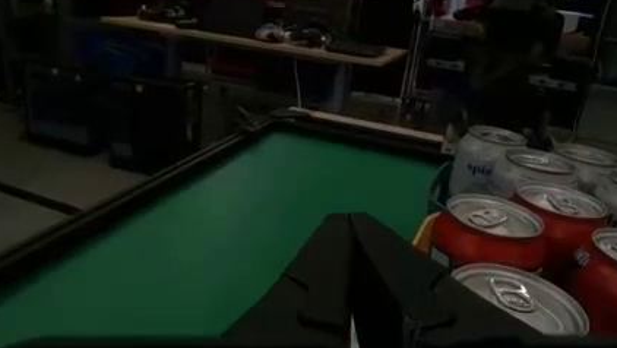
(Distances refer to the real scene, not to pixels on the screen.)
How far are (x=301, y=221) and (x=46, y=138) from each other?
3.066 metres

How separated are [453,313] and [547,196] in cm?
29.3

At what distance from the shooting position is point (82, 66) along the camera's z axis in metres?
2.842

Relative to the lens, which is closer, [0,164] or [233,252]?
[233,252]

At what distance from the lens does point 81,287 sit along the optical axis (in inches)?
14.78

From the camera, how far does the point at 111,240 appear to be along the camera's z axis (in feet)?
1.453

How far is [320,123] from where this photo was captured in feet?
2.853

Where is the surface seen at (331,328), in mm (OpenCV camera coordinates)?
(3, 19, 59)

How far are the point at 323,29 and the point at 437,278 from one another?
3.060 m

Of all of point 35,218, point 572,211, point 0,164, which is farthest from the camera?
point 0,164

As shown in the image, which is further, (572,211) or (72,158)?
(72,158)

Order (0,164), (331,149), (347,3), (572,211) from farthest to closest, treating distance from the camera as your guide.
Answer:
(347,3), (0,164), (331,149), (572,211)

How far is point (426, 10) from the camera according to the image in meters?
2.753

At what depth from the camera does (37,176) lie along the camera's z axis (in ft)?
8.490

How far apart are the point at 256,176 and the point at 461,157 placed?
0.268 metres

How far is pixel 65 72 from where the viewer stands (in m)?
2.823

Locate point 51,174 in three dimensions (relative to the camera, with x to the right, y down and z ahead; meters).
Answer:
(-1.446, 0.004, 2.631)

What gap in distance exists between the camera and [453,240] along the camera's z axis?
27.5 centimetres

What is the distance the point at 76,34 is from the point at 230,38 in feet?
4.430

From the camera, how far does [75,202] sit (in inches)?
93.46

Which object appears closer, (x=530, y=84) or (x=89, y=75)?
(x=530, y=84)

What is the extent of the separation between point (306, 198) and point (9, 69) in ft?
12.402

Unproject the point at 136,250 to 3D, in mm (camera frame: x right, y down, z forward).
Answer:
(-157, 70, 431)
